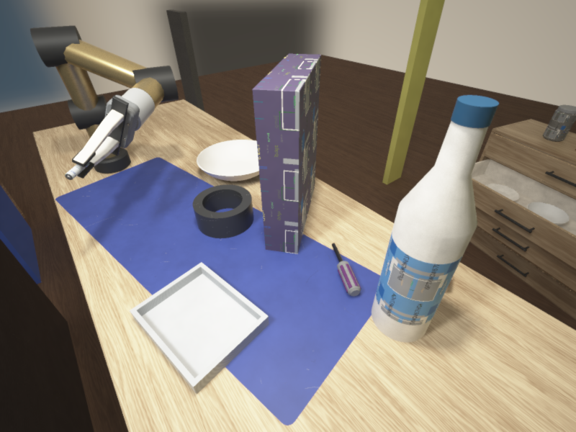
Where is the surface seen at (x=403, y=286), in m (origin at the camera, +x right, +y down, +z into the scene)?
(0.131, 0.081, 0.346)

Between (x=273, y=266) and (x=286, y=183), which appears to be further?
(x=273, y=266)

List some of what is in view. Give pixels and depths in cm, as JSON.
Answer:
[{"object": "tray", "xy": [199, 324], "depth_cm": 42.4}, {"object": "box", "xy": [287, 147], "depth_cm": 41.0}, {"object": "bowl", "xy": [230, 160], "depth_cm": 80.0}]

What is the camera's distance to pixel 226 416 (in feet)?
1.11

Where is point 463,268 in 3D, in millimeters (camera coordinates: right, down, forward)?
(289, 87, 501)

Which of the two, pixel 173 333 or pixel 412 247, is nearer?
pixel 412 247

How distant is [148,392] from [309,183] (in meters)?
0.41

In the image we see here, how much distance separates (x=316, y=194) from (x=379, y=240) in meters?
0.18

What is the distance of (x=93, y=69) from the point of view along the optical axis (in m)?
0.59

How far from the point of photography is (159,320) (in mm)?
430

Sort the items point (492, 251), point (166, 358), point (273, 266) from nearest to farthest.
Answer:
1. point (166, 358)
2. point (273, 266)
3. point (492, 251)

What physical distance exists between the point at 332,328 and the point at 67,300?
61.99 inches

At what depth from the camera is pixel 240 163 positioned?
786 mm

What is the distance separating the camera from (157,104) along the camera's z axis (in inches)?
23.15

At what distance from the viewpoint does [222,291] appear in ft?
1.53

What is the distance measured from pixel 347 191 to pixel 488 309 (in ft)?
5.86

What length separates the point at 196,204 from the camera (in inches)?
22.53

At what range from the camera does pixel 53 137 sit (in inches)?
37.23
